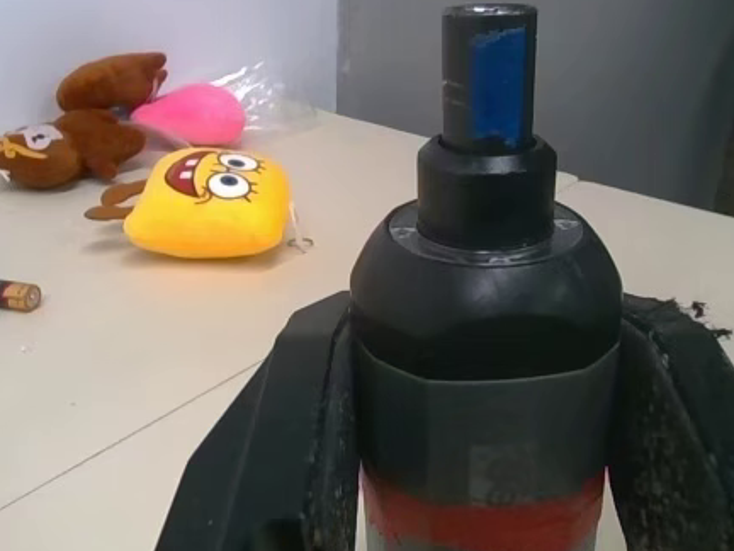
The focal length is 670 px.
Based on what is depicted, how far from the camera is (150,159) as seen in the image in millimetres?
565

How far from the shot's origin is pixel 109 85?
0.55 meters

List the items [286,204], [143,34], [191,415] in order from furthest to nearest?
[143,34] > [286,204] > [191,415]

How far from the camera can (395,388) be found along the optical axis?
0.08m

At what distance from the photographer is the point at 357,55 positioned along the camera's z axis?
2.762ft

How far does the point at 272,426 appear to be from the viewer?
0.07 m

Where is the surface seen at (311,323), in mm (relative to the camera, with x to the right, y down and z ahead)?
(-7, 6, 84)

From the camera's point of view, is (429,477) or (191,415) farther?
(191,415)

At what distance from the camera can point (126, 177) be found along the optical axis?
1.736 ft

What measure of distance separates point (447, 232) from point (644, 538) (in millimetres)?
42

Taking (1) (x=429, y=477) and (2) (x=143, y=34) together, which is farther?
(2) (x=143, y=34)

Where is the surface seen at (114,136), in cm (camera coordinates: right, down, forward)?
(-19.4, -10.7, 52.4)

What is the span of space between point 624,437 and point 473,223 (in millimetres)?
34

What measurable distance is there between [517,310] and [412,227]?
1.8 centimetres

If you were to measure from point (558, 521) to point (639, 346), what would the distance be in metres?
0.02

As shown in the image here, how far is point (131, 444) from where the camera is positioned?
0.867ft

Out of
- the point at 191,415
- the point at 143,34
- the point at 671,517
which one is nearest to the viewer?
the point at 671,517

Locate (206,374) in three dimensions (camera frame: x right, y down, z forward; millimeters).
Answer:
(-72, 44, 307)

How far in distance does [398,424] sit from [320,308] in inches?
0.74

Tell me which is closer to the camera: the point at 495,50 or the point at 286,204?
the point at 495,50

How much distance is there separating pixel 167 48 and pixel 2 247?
31.7 cm

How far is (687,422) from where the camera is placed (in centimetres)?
6.4

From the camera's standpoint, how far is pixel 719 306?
1.250 feet
